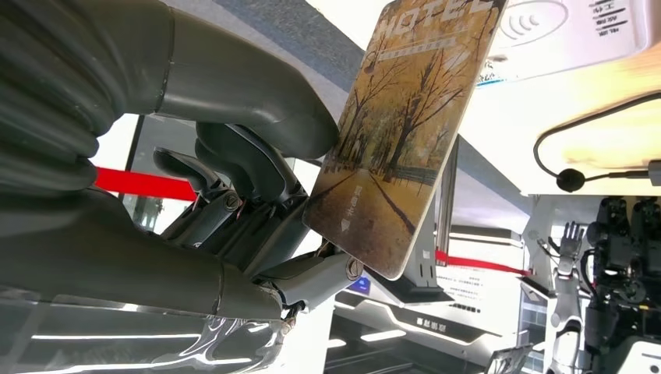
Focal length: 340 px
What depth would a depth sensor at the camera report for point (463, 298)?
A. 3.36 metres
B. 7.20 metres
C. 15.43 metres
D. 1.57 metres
B
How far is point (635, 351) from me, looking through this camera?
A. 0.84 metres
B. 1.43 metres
B
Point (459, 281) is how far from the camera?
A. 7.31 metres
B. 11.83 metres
A
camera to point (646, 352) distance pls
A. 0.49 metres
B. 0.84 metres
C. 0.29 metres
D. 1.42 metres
D
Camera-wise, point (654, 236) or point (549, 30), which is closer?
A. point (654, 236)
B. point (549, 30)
B
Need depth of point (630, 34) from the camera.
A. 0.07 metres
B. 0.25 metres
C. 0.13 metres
C
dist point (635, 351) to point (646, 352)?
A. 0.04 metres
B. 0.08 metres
A
